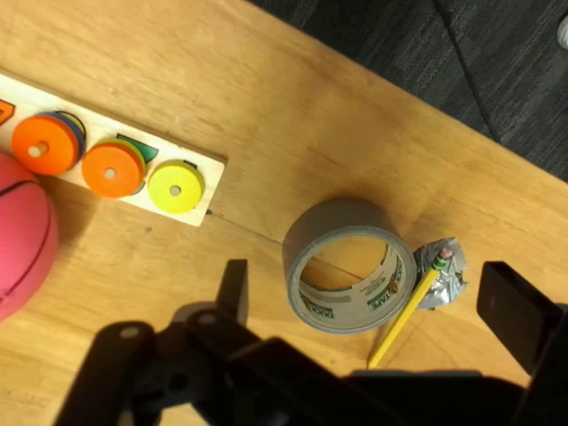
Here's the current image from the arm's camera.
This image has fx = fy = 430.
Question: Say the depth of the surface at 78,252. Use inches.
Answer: The surface at 78,252 sits about 13.2in away.

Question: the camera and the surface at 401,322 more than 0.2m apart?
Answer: Yes.

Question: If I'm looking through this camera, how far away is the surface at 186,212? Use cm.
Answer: Maybe 30.3cm.

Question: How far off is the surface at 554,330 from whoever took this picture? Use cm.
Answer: Approximately 11.0cm.

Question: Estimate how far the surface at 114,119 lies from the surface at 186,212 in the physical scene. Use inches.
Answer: The distance is about 3.0in.

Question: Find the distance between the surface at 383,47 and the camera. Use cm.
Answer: Close to 114.7cm.

